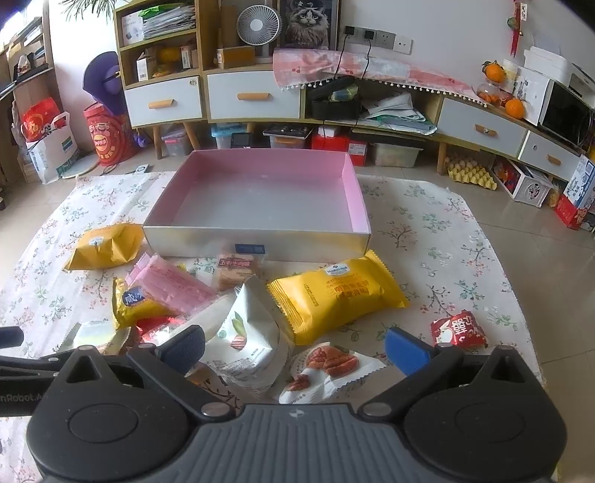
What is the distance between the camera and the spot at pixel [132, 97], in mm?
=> Looks like 858 mm.
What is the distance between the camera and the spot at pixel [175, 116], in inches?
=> The depth is 37.2 in.
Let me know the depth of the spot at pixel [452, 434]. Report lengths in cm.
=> Estimated at 4.2 cm.
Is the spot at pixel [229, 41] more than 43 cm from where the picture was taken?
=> Yes.
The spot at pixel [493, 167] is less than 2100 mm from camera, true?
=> Yes.
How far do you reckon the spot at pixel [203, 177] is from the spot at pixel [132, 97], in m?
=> That's roughly 0.902 m.
